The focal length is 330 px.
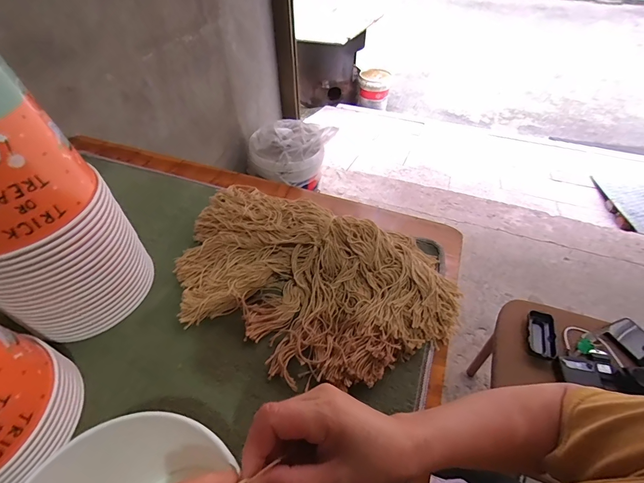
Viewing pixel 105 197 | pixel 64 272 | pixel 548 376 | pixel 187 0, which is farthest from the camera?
pixel 187 0

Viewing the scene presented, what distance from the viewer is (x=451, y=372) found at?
43.15 inches

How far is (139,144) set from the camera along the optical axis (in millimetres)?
934

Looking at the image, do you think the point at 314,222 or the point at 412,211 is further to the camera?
the point at 412,211

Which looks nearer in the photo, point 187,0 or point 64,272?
point 64,272

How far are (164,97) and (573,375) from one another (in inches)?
48.50

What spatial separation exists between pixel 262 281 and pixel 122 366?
19.6 cm

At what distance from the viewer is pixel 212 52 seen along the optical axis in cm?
109.6

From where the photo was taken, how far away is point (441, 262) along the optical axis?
1.639 ft

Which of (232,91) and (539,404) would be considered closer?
(539,404)

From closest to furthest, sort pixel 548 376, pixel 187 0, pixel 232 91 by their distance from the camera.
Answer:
pixel 548 376 < pixel 187 0 < pixel 232 91

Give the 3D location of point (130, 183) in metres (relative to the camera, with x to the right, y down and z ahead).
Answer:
(-0.366, -0.110, 0.635)

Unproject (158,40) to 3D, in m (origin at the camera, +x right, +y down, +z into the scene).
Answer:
(-0.445, -0.545, 0.905)

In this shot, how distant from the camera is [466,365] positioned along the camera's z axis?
1115 millimetres

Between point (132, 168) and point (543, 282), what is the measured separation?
144.2 cm

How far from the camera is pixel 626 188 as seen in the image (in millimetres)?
1965

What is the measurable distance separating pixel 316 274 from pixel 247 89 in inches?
46.64

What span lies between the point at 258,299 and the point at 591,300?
1.37 m

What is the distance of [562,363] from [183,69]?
123.3cm

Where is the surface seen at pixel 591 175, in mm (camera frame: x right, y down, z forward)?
(1717, -422, 2126)

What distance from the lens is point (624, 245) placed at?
143.4 cm

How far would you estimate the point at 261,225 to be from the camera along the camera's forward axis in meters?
0.47

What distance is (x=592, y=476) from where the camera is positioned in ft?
0.82
